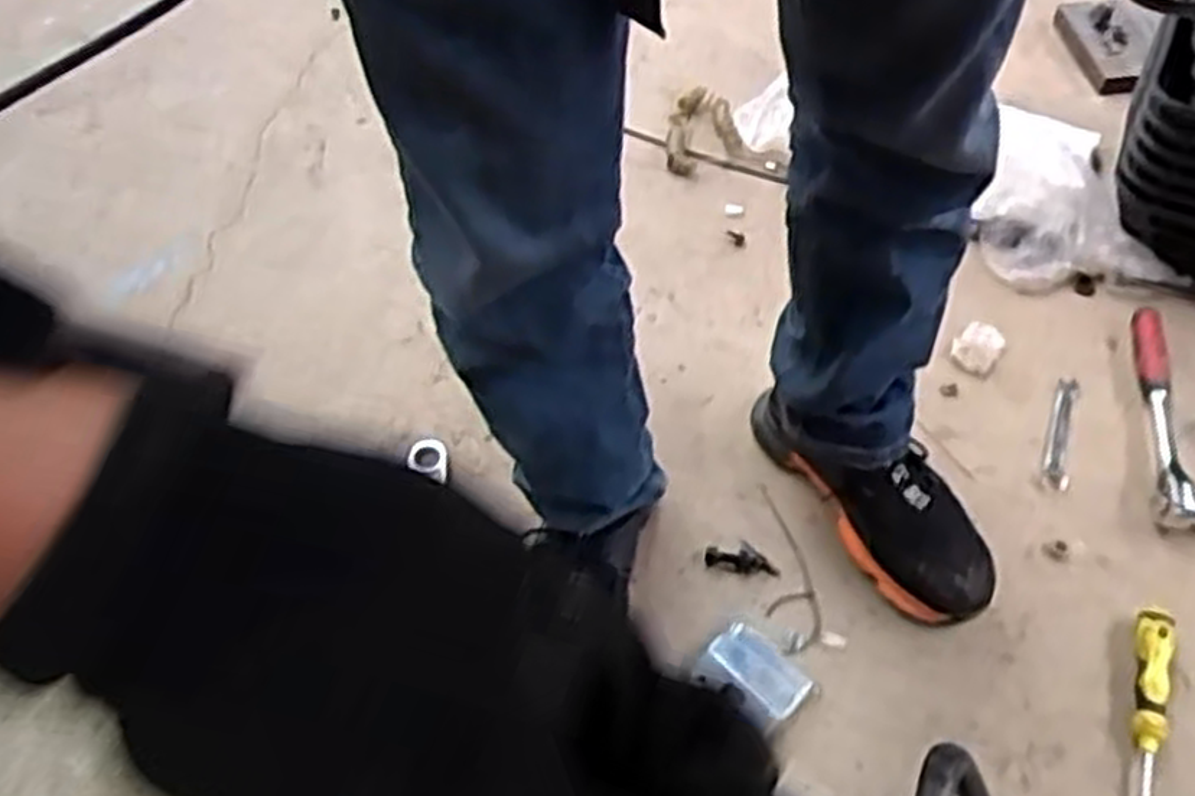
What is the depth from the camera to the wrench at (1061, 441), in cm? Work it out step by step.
Edges: (1065, 378), (1052, 490)
True size across the view: about 11.0 cm
Apparent size = sqrt((1065 - 1052)^2 + (490 - 378)^2) = 113 px
Focal length: about 1040 px
Distance = focal length * true size / apparent size = 1040 * 11.0 / 113 = 101.2 cm
